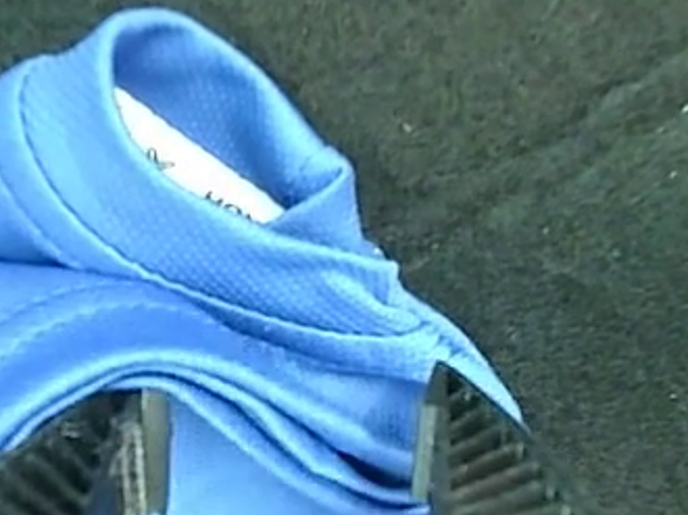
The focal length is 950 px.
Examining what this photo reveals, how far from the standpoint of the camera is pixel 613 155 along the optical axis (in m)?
0.150

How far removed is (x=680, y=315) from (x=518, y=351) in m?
0.026

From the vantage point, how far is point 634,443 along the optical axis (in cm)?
16.7

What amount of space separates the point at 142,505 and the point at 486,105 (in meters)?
0.077

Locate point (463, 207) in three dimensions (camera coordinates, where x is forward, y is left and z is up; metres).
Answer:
(0.151, -0.019, 0.008)

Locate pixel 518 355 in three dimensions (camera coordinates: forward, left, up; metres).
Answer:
(0.160, -0.028, -0.016)

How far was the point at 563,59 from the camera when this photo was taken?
14.5cm

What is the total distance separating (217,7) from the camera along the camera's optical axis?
0.452ft

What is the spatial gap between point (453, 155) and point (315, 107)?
0.022 metres

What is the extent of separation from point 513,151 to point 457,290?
0.024 meters

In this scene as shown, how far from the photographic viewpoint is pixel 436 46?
0.468 ft

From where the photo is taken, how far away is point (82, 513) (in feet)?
0.320

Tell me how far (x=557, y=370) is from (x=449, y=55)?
5.6cm

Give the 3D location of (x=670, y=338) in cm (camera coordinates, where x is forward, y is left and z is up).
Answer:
(16.2, -5.3, -1.3)

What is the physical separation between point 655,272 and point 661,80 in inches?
1.20

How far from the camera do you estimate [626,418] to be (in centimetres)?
16.6

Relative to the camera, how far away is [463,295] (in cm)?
15.6

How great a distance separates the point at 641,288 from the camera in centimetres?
15.8
